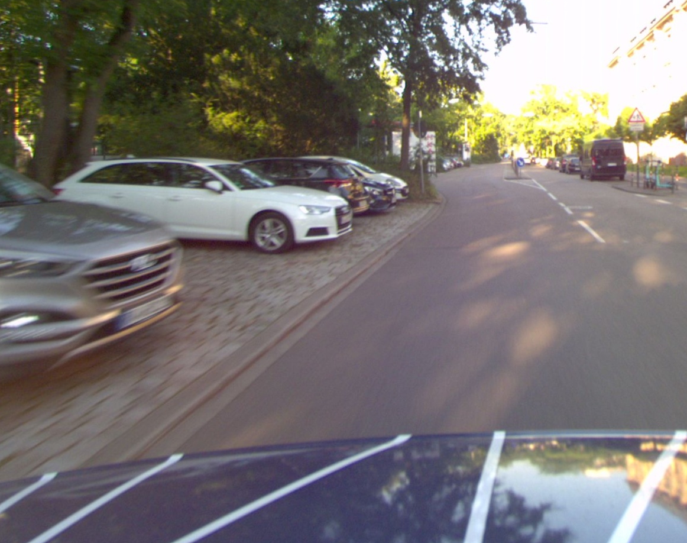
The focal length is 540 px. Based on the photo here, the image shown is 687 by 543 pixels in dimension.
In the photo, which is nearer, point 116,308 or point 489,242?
point 116,308

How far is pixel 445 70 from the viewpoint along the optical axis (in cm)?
1604

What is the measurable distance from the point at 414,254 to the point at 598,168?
77.9 ft

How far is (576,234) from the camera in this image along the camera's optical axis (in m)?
8.76

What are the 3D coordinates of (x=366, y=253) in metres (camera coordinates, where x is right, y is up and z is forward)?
(0.49, 0.31, 9.67)

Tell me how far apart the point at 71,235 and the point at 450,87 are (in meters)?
15.1

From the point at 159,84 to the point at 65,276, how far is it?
69.0 feet

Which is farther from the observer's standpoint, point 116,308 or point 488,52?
point 488,52

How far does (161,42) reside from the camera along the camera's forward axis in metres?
21.0

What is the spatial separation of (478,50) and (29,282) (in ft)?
52.5

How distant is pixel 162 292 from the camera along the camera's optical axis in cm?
473

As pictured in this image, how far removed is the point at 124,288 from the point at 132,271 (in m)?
0.12

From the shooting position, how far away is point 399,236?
37.6 feet

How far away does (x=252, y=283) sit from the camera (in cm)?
777

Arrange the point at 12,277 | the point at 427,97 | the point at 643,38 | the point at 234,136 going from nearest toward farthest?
the point at 12,277 < the point at 427,97 < the point at 234,136 < the point at 643,38

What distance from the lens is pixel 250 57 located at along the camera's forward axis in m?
19.5

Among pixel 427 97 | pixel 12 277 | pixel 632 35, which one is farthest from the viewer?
pixel 632 35

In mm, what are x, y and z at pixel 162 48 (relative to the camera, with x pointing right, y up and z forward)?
(-6441, 8341, 21565)

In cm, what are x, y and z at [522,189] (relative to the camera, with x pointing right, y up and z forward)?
(692, 300, 1989)

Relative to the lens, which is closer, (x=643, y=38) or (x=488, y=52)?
(x=488, y=52)

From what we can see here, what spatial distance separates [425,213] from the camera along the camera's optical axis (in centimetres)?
1560

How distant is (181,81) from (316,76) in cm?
510

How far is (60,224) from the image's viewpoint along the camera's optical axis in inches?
199
